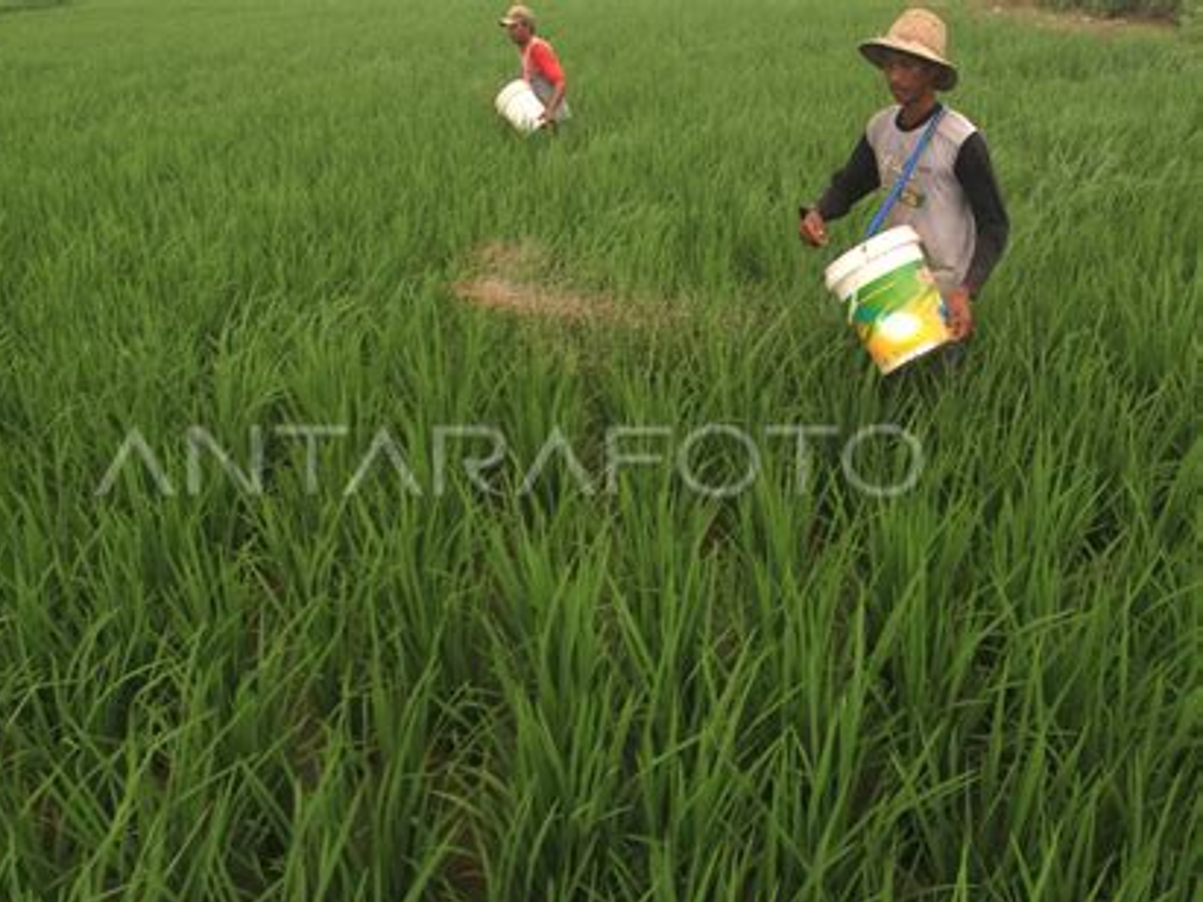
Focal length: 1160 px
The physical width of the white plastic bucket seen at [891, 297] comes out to 0.24 meters.
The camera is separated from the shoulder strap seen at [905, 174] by 3.49 meters.
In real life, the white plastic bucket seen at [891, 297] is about 0.34 meters long.
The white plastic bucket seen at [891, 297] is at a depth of 3.12 meters.
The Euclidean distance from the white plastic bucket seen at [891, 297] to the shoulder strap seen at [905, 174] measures 0.58 meters.
